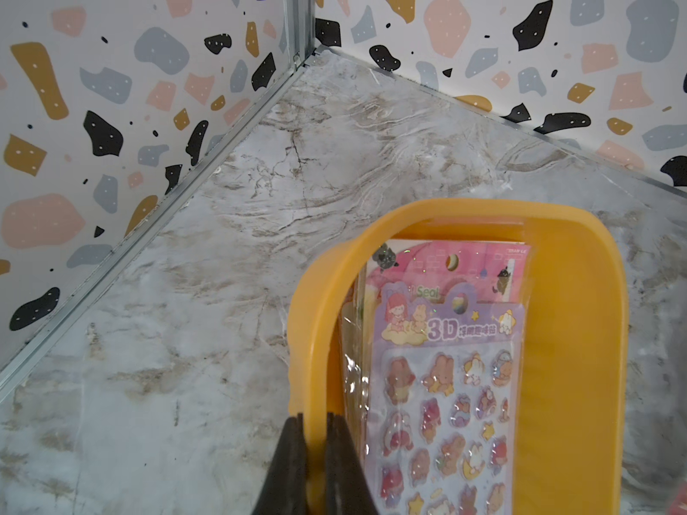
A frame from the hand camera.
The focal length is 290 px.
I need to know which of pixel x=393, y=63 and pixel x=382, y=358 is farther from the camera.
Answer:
pixel x=393, y=63
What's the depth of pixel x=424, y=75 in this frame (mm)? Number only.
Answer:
425
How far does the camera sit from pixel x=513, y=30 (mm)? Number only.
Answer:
351
